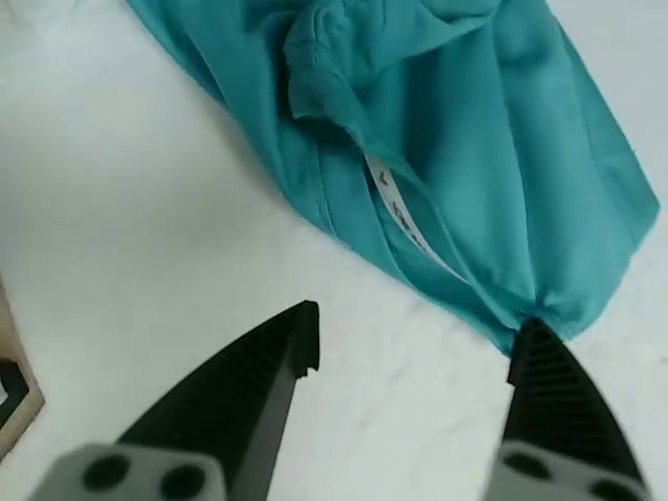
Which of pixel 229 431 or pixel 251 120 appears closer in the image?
pixel 229 431

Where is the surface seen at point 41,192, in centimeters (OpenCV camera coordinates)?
(-12.2, -2.3, 19.0)

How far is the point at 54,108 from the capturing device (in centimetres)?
19.0

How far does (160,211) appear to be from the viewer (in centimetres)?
19.5

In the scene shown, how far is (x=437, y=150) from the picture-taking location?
0.654 feet

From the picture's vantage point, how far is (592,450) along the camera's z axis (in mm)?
84

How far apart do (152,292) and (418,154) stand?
12.5 centimetres

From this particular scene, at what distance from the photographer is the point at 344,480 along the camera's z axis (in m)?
0.206

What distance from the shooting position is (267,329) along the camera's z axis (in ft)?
0.389

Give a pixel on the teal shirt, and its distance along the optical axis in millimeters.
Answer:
(469,135), 199 millimeters

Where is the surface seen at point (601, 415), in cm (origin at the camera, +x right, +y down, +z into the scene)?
(5.0, 3.2, 9.3)

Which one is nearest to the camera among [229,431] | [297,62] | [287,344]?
[229,431]

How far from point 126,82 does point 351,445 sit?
0.180 metres

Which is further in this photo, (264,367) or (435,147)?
(435,147)

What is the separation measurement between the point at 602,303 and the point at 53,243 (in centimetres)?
23.7

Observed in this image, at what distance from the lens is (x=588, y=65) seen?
0.221 metres

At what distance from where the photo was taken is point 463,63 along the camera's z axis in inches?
7.90

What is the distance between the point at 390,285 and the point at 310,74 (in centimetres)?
9.4
